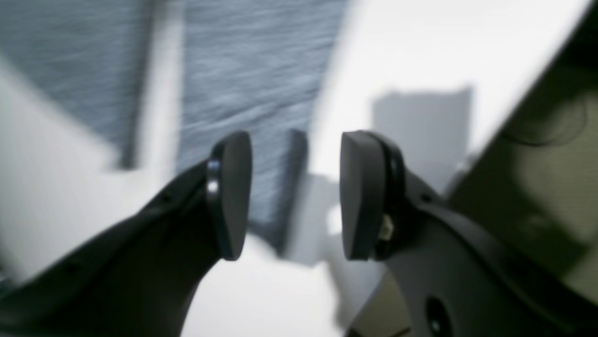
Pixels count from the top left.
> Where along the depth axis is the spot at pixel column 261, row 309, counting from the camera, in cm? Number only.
20.3
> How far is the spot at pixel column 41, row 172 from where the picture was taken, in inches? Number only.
14.8
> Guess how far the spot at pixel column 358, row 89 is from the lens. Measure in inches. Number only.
5.1
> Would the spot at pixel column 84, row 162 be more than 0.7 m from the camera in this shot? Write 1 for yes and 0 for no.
0
